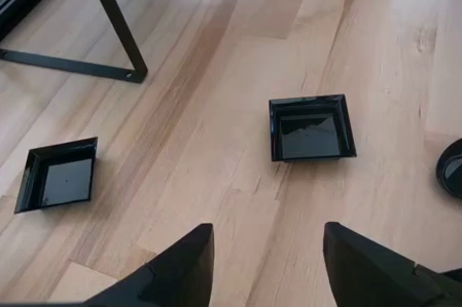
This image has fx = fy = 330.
1. Sideways adjustment for the square plate at pixel (57,181), in cm?
Left: 16.7 cm
2. Teleop check — nudging the hand 22 cm forward, would it still be short of the square plate at pixel (57,181)? True or false?
False
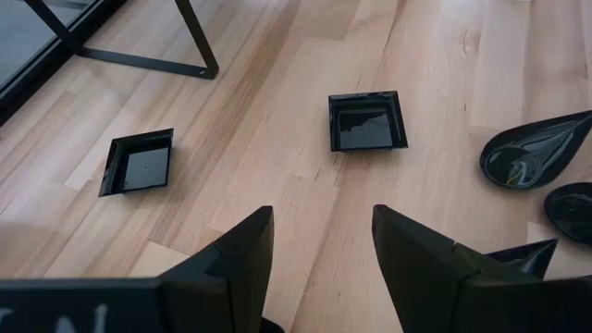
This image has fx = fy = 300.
3. Sideways adjustment for the square plate at pixel (136,167), in cm?
Left: 16.3 cm
4. Teleop check — nudging the hand 22 cm forward, would it still be short of the square plate at pixel (136,167)? True or false?
False
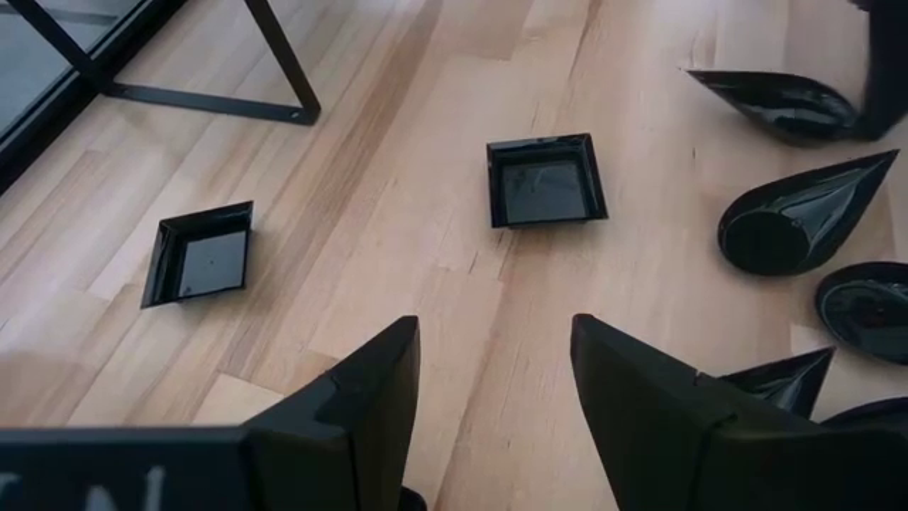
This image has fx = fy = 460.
5. Sideways adjustment for the square plate at pixel (196,268), in cm?
Left: 17.1 cm
6. Teleop check — nudging the hand 9 cm forward, would it still be short of the square plate at pixel (196,268)? True or false?
True
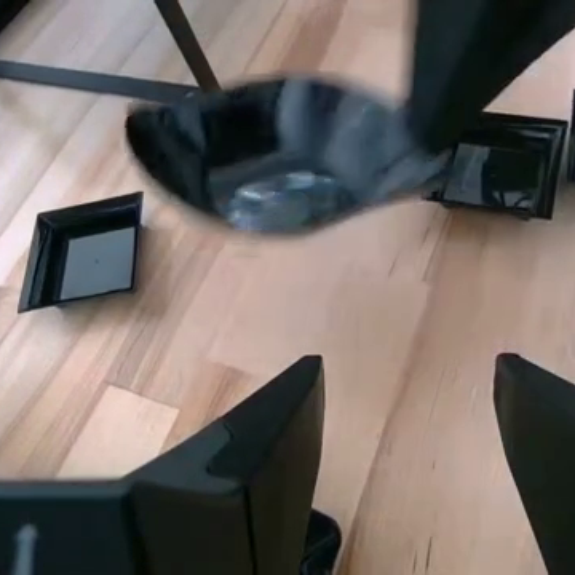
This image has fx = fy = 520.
7. Sideways adjustment for the square plate at pixel (83,253), in cm?
Left: 16.6 cm
8. Teleop check — nudging the hand 10 cm forward, would it still be short of the square plate at pixel (83,253)? True or false?
True
